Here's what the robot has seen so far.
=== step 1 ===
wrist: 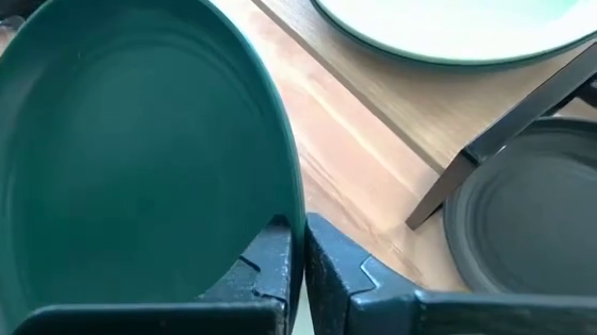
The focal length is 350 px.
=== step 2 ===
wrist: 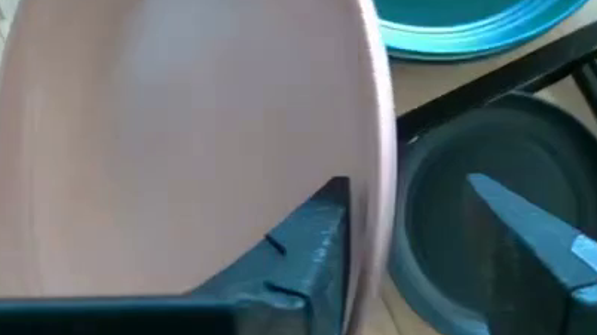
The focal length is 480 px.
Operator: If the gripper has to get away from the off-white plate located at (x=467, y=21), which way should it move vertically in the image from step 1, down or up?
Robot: down
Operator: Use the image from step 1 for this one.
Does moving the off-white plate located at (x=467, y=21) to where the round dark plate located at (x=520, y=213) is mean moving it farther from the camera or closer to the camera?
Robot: farther
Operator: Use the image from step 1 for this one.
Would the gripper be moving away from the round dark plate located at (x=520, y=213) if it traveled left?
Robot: yes
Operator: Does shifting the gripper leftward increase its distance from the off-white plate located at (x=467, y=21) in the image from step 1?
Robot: yes
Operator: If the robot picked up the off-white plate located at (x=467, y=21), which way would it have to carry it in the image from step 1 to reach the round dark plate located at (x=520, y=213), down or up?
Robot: down
